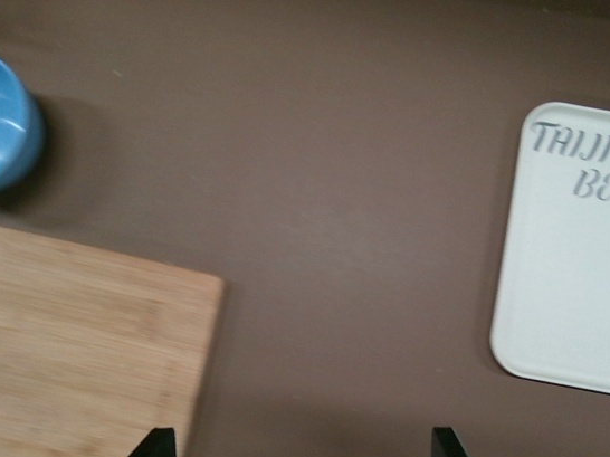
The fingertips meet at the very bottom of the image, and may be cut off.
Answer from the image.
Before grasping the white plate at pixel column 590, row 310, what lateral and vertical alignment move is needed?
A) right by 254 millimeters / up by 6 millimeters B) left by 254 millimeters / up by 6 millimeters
A
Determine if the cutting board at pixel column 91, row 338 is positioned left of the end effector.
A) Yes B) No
A
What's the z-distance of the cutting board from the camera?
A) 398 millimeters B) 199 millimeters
A
